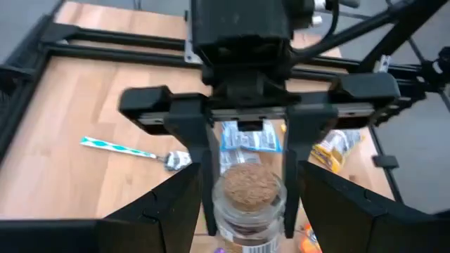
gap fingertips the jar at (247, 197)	1.4 centimetres
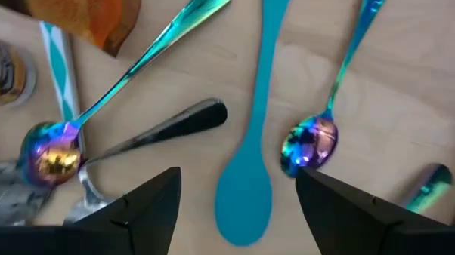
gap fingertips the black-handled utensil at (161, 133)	6.4 centimetres
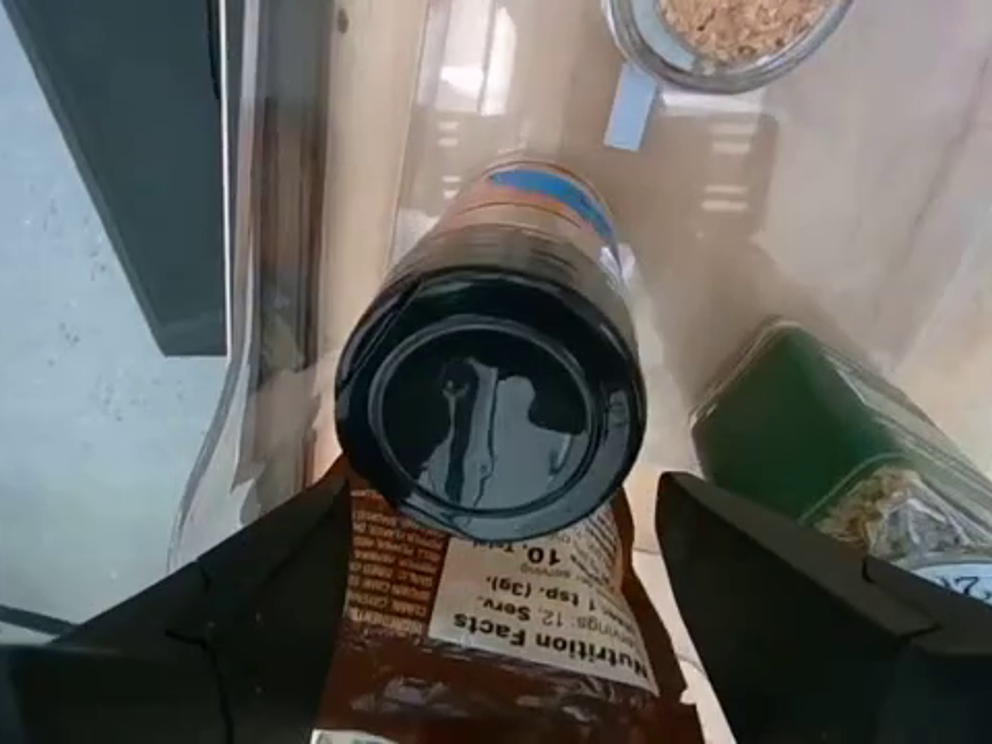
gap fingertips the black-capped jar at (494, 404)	3.1 centimetres
